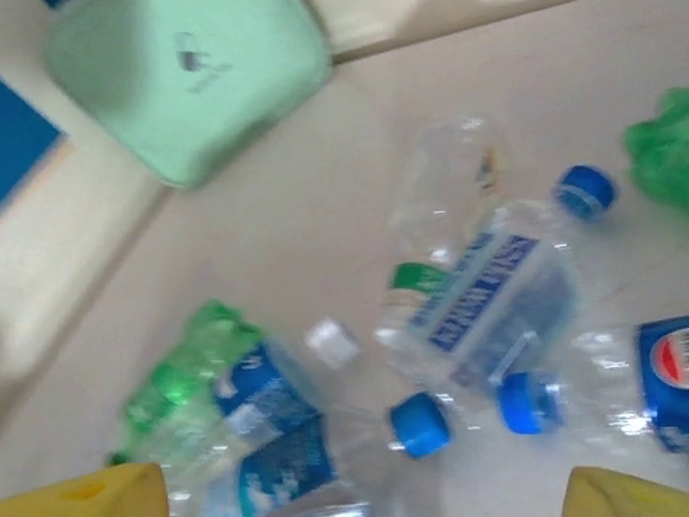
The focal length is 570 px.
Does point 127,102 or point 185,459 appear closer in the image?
point 185,459

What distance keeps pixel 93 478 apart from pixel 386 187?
0.43 meters

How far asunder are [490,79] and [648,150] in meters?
0.23

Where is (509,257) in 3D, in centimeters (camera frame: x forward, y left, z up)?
(29.5, -8.5, 0.1)

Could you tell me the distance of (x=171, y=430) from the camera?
1.213ft

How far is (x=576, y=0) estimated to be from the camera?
0.52m

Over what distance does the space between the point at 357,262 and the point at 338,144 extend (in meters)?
0.18

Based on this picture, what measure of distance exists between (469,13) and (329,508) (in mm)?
526

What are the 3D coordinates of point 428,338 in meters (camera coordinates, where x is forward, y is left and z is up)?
(0.291, -0.043, -0.041)

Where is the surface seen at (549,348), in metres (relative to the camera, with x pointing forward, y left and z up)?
(0.306, -0.112, -0.049)

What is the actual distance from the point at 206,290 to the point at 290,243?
102 mm

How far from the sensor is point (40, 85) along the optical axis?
0.70 m

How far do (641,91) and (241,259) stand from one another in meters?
0.37

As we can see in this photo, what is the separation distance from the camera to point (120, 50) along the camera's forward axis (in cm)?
60.7

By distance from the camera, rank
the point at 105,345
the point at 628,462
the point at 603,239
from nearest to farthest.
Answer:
the point at 628,462 < the point at 603,239 < the point at 105,345

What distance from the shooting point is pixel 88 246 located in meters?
0.74

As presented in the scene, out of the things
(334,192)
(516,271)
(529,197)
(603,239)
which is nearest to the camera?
(516,271)

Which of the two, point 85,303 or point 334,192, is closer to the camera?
point 334,192

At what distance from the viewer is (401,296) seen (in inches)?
13.65

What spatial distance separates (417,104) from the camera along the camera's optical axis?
55.5 centimetres

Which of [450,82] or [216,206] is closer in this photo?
[450,82]

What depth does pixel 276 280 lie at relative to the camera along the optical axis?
1.648 ft

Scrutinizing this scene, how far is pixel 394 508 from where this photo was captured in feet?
0.97
